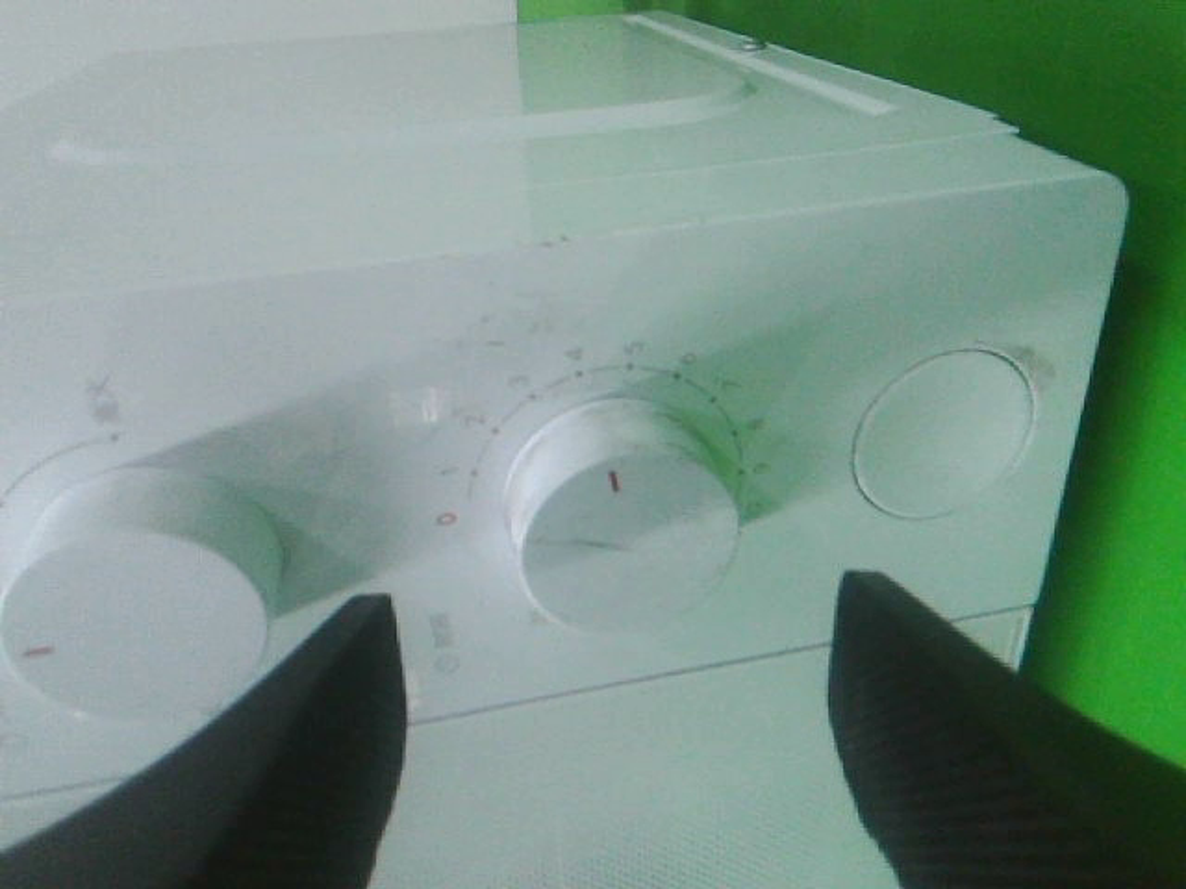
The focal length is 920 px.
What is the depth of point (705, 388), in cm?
15.4
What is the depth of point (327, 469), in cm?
14.7
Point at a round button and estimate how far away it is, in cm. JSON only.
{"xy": [134, 615], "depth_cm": 13.5}
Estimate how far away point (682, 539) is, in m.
0.147
